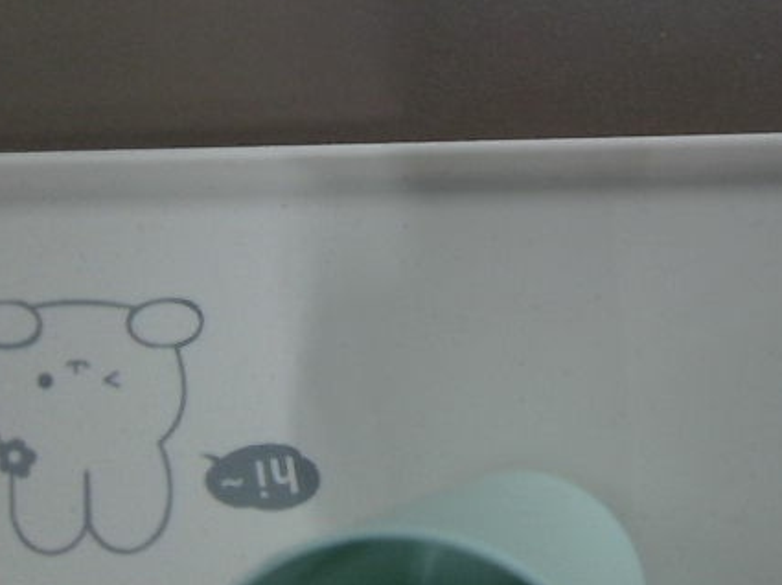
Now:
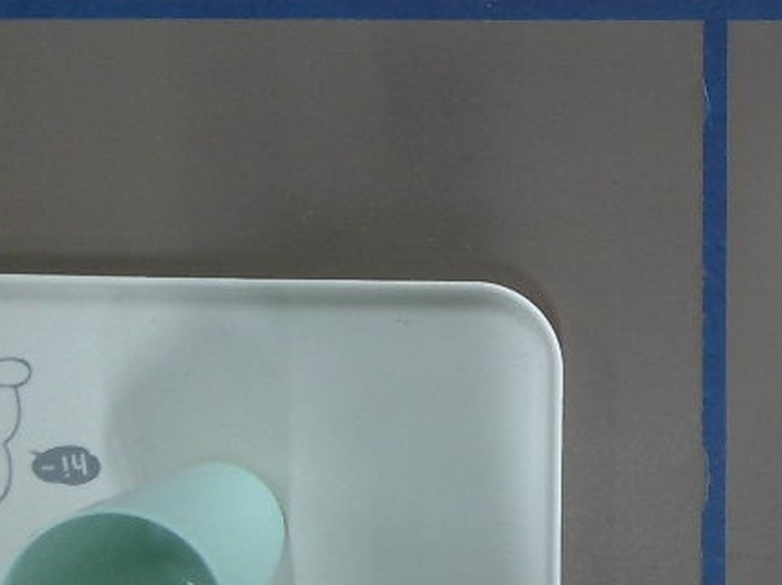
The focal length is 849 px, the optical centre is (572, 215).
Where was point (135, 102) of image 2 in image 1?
out of view
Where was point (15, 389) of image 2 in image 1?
[177, 350]
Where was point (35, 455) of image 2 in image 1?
[212, 461]
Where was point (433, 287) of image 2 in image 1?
out of view
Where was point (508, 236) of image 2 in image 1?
out of view
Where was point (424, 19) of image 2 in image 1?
out of view
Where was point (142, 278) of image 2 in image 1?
[384, 152]
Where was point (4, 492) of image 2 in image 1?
[161, 524]
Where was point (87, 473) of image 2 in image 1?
[297, 490]
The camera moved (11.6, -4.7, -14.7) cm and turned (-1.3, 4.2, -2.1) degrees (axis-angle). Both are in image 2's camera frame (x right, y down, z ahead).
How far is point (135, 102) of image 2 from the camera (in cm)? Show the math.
Match in image 1: out of view, so can't triangulate
Depth by eye: about 35.1 cm
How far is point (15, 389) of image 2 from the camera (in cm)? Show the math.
Match in image 1: (177, 350)
Lens distortion: small
Without the rotation = (177, 350) rotated by (1.3, -4.2, 2.1) degrees = (95, 319)
Shift in x = 95 - 15 = 80 px
Pixels from centre = 95 - 572 = -477 px
Depth = (focal length * move right - pixels from centre * move ahead) / shift = (849 * 11.6 - (-477) * (-14.7)) / 80 = (9848.4 - 7011.9) / 80 = 2836.5 / 80 = 35.5 cm
